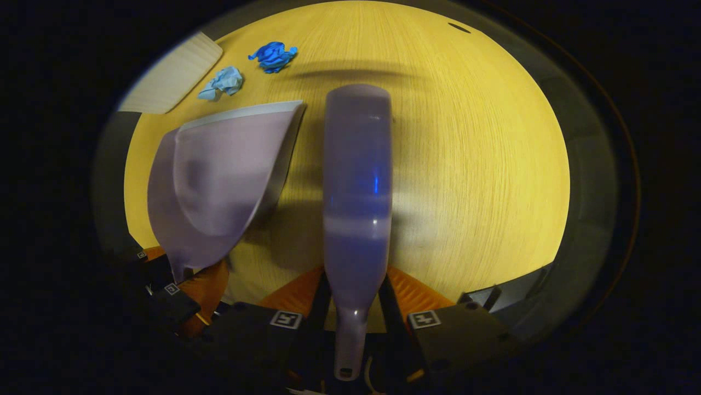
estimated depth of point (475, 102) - 12.6 centimeters
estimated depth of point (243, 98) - 14.8 centimeters
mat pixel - not in frame
